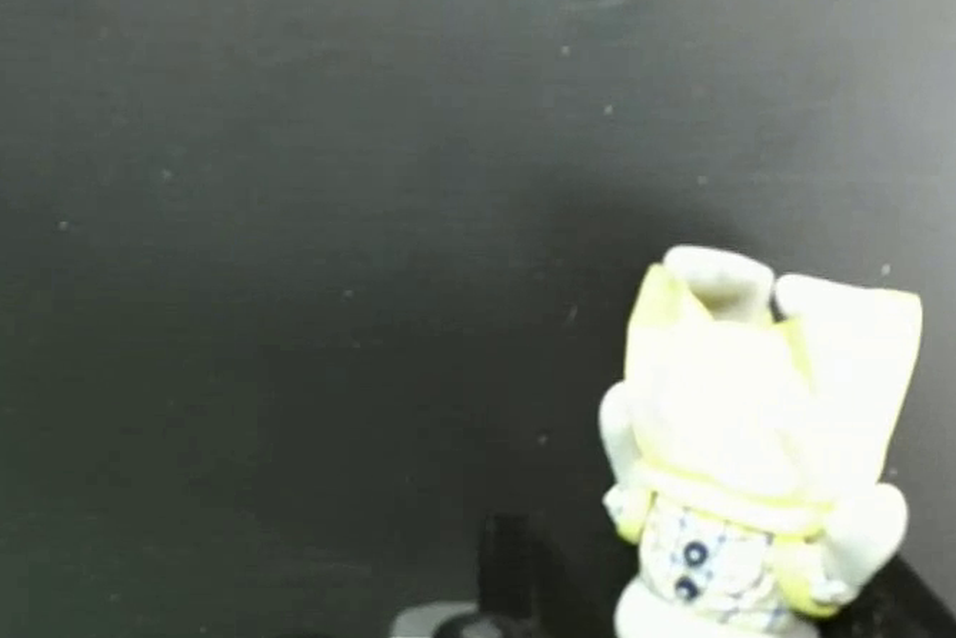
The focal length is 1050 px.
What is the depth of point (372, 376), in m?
0.175
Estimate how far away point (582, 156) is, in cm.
16.1
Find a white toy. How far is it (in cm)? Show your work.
Position in the image: (749, 414)
Edges: (615, 522), (900, 542)
Span in pixels = √((900 - 615)² + (542 - 522)²) = 286 px
Real span ≈ 4.1 cm
Distance from the camera = focal length × real span / span in pixels = 1050 × 4.1 / 286 = 15.1 cm
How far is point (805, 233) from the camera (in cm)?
16.5
